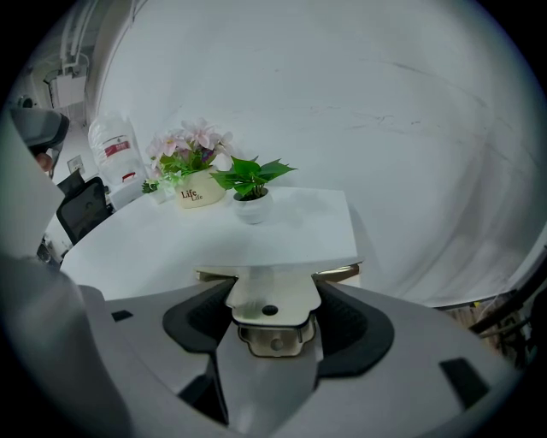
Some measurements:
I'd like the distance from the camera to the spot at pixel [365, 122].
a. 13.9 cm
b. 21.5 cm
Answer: b.
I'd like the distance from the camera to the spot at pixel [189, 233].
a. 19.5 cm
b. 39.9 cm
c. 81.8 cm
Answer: a.
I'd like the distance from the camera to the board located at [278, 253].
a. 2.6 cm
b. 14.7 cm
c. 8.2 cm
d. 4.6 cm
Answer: b.
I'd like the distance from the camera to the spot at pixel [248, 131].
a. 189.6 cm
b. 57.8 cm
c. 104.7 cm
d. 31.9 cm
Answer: d.
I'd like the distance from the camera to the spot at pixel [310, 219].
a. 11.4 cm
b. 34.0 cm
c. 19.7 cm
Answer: c.
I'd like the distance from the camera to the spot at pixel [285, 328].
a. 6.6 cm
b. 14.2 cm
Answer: a.
